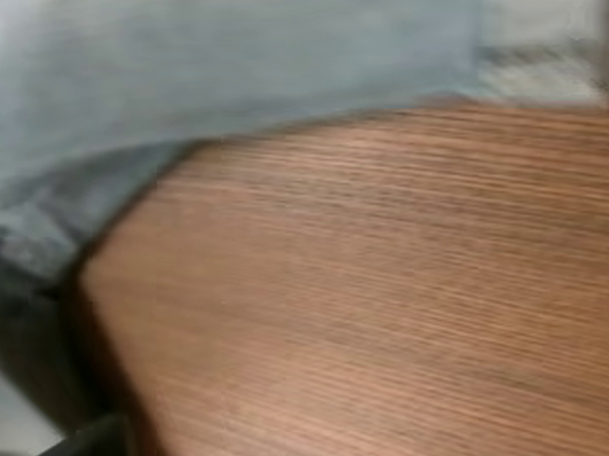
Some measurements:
Give me the range from the camera to point <25, 143>. Answer in inches.
13.2
Give me the direct distance from point <139, 336> to point <25, 143>. Answer in inches.
4.2
Can you tell how far point <589, 428> is from the camera in inches?
8.5
Between point <479, 392> and point <206, 330>, which is further from where the shot was taken?
point <206, 330>
Next, the distance between point <206, 330> and point <226, 29>. Answer in inches.
5.3
For my depth test, please say which of point <226, 29> and point <67, 137> is the farther object.
point <67, 137>
